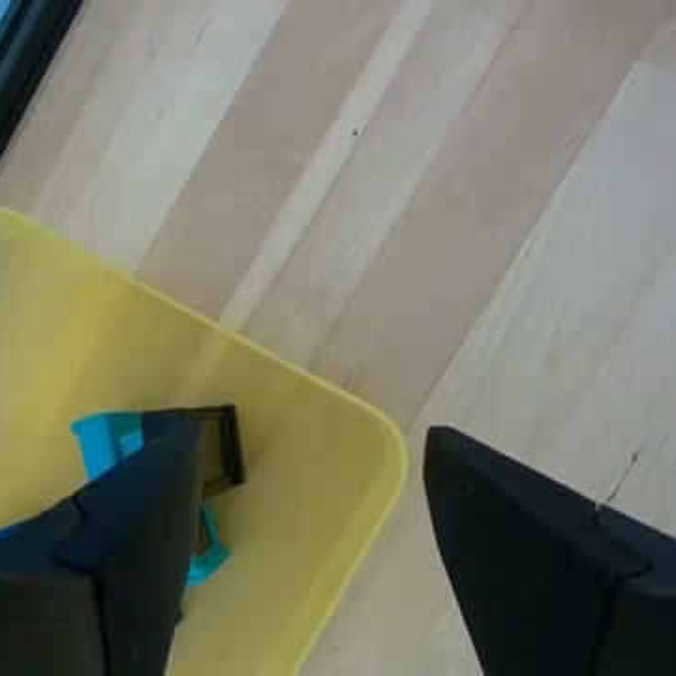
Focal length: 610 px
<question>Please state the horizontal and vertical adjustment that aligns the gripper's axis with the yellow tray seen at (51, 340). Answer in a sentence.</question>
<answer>Move the gripper 110 millimetres to the left and 44 millimetres down.</answer>
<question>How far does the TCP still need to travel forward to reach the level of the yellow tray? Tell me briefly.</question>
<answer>181 millimetres along the approach axis.</answer>
